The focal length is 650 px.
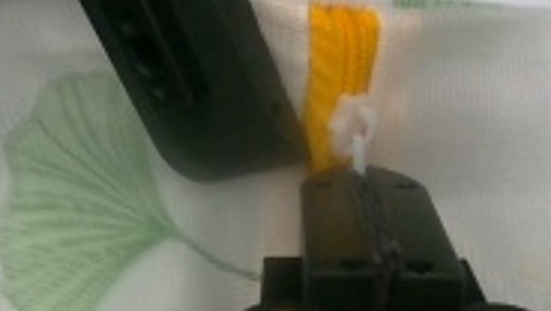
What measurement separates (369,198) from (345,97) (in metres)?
0.03

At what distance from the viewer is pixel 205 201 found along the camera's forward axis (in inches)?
4.51

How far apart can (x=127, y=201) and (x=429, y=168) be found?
0.06 m

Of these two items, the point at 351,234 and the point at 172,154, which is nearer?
the point at 351,234

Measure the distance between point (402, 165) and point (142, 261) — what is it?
55 millimetres

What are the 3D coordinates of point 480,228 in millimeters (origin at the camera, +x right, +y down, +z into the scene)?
(43, 16, 135)

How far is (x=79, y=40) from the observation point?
142 millimetres

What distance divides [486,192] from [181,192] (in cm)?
6.6

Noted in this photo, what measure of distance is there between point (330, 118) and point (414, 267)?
4.6 centimetres

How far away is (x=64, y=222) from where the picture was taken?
4.89 inches

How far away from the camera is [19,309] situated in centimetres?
11.5

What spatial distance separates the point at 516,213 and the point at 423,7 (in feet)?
0.17

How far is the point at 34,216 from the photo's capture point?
4.87 inches

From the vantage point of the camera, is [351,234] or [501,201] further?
[501,201]

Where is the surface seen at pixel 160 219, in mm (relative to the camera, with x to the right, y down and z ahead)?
(-22, 13, 127)

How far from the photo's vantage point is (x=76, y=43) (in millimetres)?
142

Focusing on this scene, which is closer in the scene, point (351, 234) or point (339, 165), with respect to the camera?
point (351, 234)

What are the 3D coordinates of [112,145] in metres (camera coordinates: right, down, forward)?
(-0.033, -0.002, 0.132)

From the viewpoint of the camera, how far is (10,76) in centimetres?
13.7

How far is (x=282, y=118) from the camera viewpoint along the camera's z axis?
0.341 ft

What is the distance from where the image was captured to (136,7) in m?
0.10
